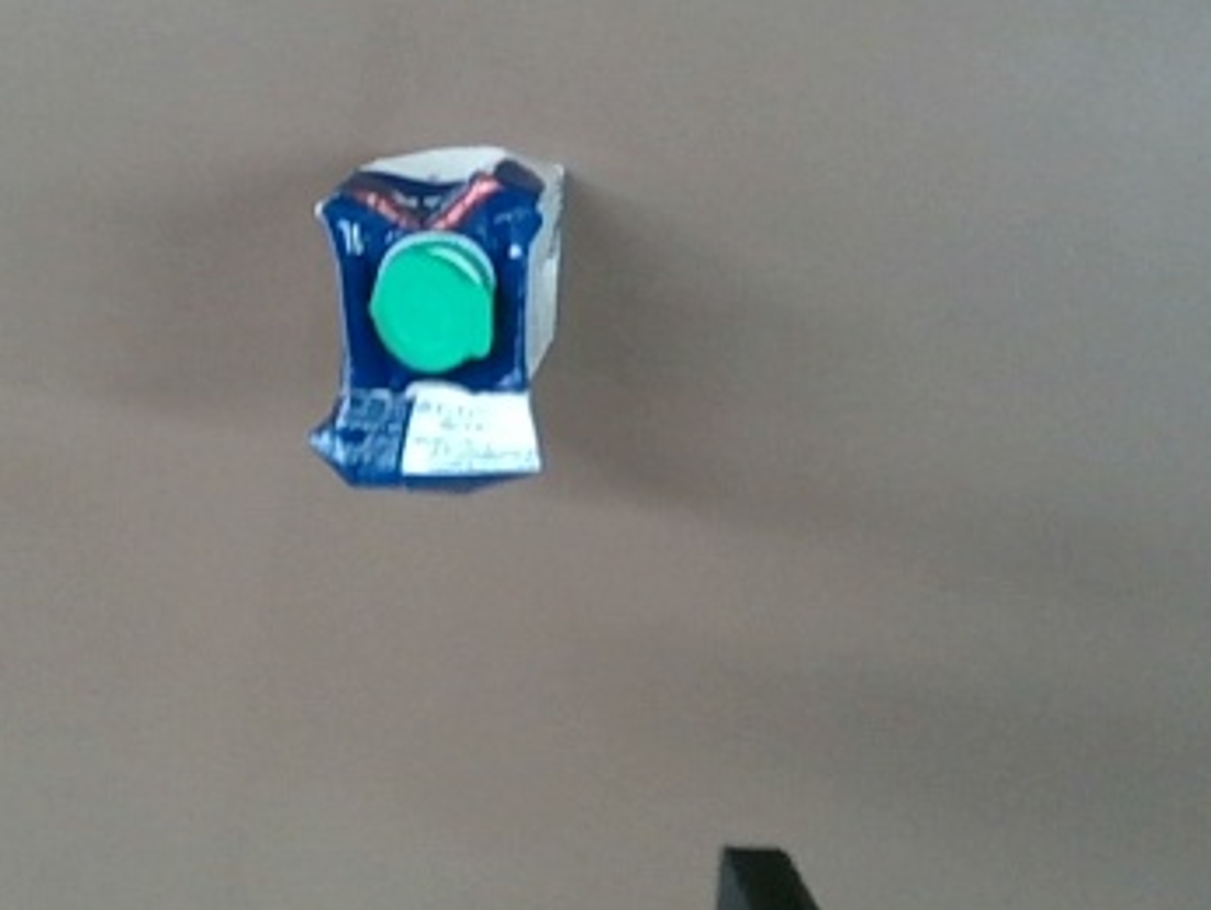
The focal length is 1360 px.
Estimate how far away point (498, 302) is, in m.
0.350
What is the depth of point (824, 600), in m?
0.562
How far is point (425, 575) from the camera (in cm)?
57.6
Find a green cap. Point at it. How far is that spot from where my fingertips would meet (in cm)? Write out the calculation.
Where the fingertips would meet: pixel (332, 880), depth ~ 16.4 cm
Green cap: pixel (432, 285), depth ~ 34.1 cm
Ahead = object depth - fingertip depth = 34.1 - 16.4 = 17.7 cm
Right of the fingertips ~ 1.3 cm
Down from the fingertips ~ -8.5 cm
Distance = sqrt(ahead**2 + right**2 + down**2) = sqrt(17.7**2 + 1.3**2 + (-8.5)**2) = 19.7 cm
